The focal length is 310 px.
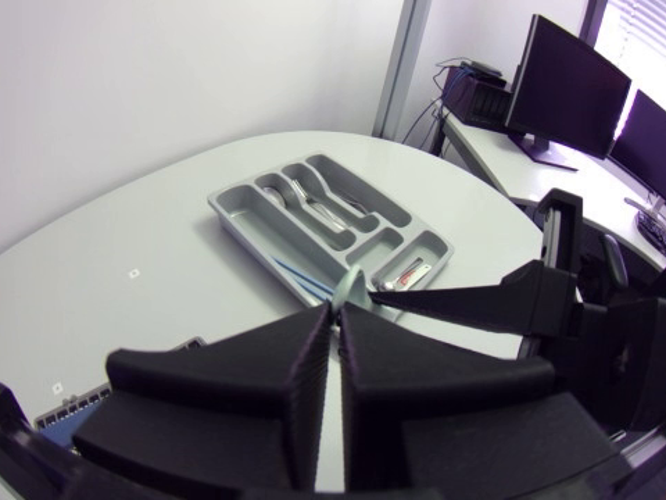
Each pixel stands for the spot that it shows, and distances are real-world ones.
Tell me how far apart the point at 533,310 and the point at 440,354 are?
0.078m

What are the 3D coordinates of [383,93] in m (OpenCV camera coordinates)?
(0.147, -0.452, 0.826)

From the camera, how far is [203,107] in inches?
25.61

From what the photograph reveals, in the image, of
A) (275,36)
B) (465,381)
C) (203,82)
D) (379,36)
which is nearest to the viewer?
(465,381)

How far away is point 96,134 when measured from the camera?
47.7 cm

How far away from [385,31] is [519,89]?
52.6 cm

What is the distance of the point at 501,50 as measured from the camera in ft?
4.677

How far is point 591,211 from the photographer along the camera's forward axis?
2.767 ft

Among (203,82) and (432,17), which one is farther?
(432,17)

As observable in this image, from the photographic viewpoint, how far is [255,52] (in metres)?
0.652

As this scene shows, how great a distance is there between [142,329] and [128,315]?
36 millimetres

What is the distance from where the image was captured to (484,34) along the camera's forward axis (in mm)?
1400

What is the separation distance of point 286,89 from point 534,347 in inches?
34.78

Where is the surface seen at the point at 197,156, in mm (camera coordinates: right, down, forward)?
(-331, -222, 691)

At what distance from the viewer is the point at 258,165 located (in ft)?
2.284

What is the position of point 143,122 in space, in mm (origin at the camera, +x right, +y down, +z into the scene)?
(-416, -268, 555)

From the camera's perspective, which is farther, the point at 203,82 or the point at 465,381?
the point at 203,82

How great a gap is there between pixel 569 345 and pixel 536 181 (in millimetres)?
1036

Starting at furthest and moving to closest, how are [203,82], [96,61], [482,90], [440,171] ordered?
[482,90]
[440,171]
[203,82]
[96,61]

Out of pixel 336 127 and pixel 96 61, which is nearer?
pixel 96 61

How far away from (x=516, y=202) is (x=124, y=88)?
40.90 inches

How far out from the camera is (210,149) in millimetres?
743

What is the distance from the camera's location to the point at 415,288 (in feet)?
1.530
